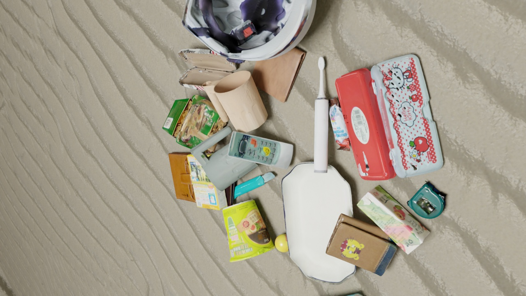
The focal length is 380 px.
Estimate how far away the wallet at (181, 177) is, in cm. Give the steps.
Endpoints: (178, 152), (184, 200)
True size ≈ 13.1 cm
Size in pixels = √((184 − 178)² + (200 − 152)²) = 48 px
Depth = focal length × true size ÷ size in pixels = 380 × 13.1 ÷ 48 = 103.7 cm
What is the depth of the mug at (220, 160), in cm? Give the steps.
Endpoints: (208, 138), (238, 180)
True size ≈ 11.4 cm
Size in pixels = √((238 − 208)² + (180 − 138)²) = 52 px
Depth = focal length × true size ÷ size in pixels = 380 × 11.4 ÷ 52 = 83.3 cm
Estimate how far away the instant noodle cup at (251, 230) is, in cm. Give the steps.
Endpoints: (235, 204), (253, 257)
True size ≈ 13.2 cm
Size in pixels = √((253 − 235)² + (257 − 204)²) = 56 px
Depth = focal length × true size ÷ size in pixels = 380 × 13.2 ÷ 56 = 89.6 cm
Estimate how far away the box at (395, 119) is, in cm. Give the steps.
Endpoints: (375, 64), (404, 177)
True size ≈ 20.2 cm
Size in pixels = √((404 − 375)² + (177 − 64)²) = 117 px
Depth = focal length × true size ÷ size in pixels = 380 × 20.2 ÷ 117 = 65.6 cm
